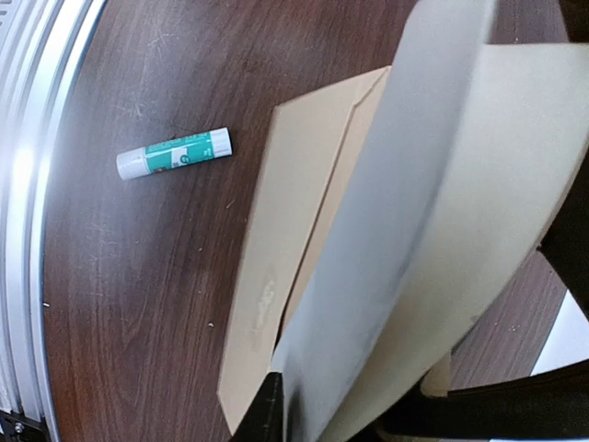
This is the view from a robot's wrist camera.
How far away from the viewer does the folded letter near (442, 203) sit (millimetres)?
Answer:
53 mm or so.
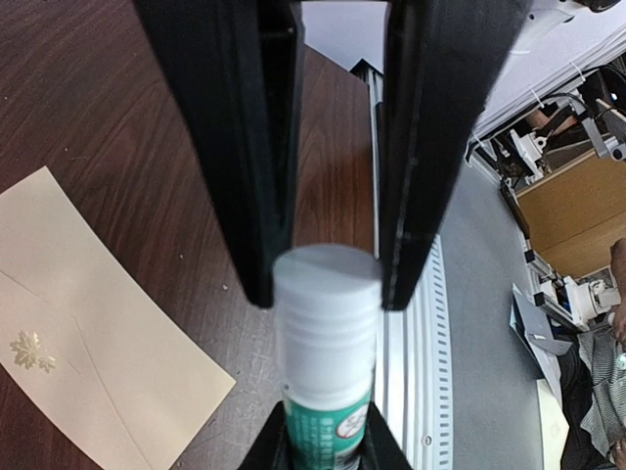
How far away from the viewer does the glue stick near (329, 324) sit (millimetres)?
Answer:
51 mm or so.
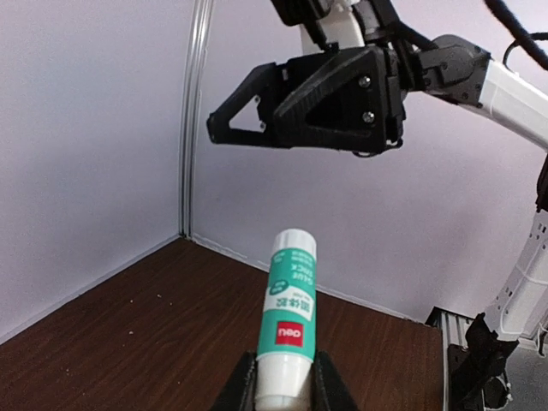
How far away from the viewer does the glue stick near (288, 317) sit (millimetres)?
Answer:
91 mm or so.
